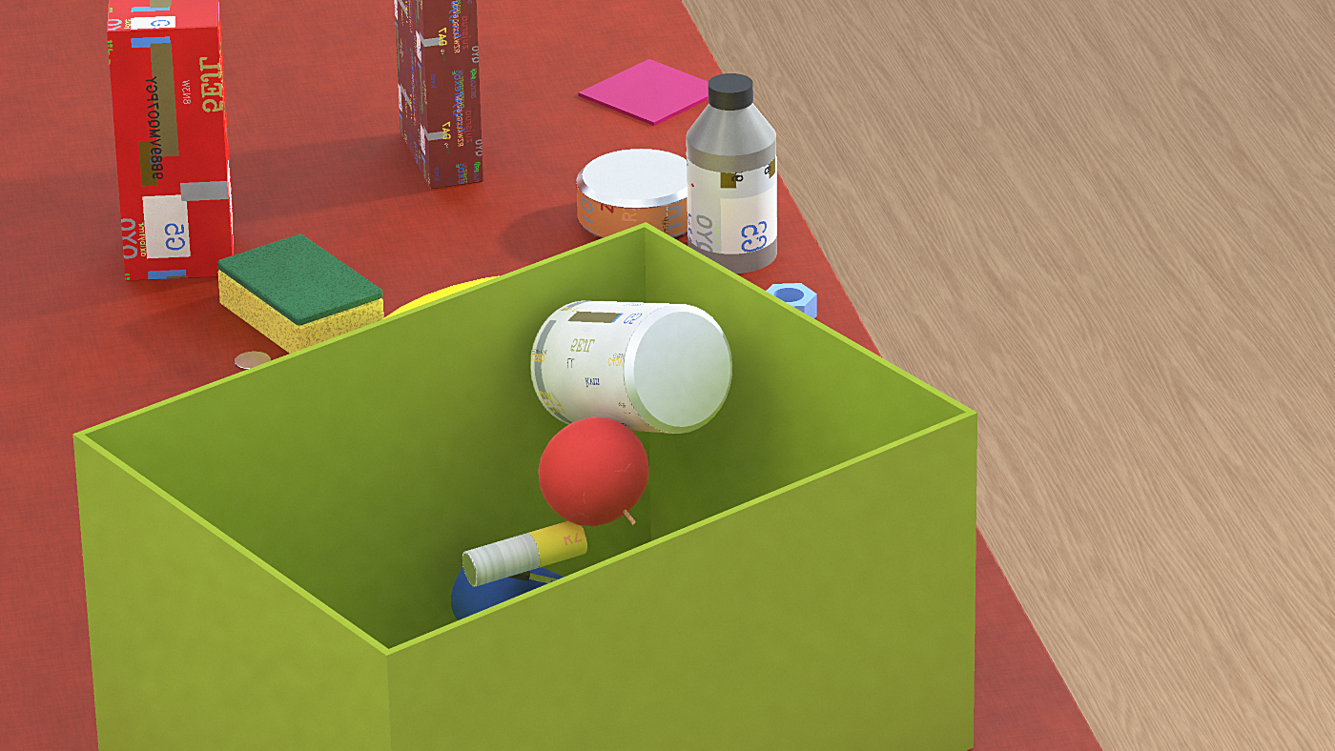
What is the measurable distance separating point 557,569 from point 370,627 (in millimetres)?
138

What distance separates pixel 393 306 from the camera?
11.578 feet

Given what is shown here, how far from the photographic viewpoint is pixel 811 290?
3503 mm

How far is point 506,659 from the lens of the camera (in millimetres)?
2783

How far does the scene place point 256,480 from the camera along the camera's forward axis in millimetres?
3027

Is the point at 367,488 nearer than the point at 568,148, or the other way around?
the point at 367,488

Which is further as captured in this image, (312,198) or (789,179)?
(789,179)

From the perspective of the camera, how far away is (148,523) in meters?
2.896

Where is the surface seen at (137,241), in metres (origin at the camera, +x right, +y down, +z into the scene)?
(-0.354, -0.090, 3.552)

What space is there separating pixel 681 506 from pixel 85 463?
0.429 meters

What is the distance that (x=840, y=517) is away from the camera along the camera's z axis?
2902 millimetres

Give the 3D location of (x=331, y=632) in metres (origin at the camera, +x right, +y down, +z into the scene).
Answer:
(-0.175, 0.134, 2.767)

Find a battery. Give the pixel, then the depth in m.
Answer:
[523, 553], 3.039 m

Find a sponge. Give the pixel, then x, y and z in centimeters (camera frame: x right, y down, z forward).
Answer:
(297,293), at (-24.2, -5.4, 347.8)

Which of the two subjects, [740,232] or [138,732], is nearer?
[138,732]

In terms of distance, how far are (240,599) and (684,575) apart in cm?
23.7

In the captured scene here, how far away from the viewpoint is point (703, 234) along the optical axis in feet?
11.664

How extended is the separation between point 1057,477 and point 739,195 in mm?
1278

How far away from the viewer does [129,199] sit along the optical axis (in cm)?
353.7
